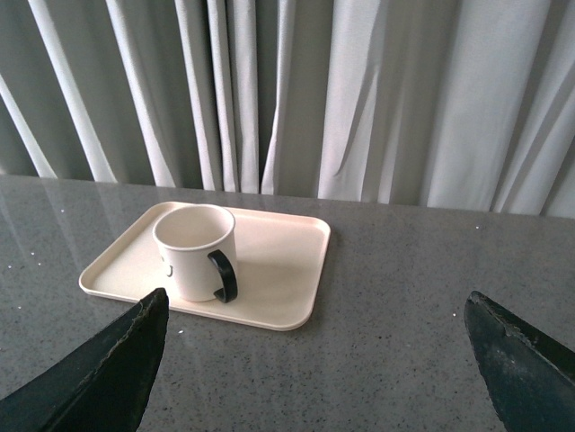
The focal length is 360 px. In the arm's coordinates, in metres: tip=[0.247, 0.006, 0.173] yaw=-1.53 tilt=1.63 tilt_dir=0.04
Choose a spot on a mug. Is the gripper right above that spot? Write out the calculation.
Mug: pixel (194, 238)
Where the gripper would land: below the picture
Offset right in the picture ~ -0.133 m
Offset up in the picture ~ 0.320 m
Picture right, in the arm's axes = (cos(yaw), sin(yaw)) = (cos(-1.53), sin(-1.53)) = (0.041, -0.999)
Picture up, in the arm's axes = (-sin(yaw), cos(yaw)) = (0.999, 0.041)
Move = offset right * picture right + offset up * picture up = -0.133 * (0.041, -0.999) + 0.320 * (0.999, 0.041) = (0.314, 0.146) m
Goal = tip + move = (0.247, 0.006) + (0.314, 0.146) = (0.561, 0.152) m
Distance to move = sqrt(0.314**2 + 0.146**2) = 0.346 m
Lined up (within 0.02 m)? 0.346 >= 0.02, so no
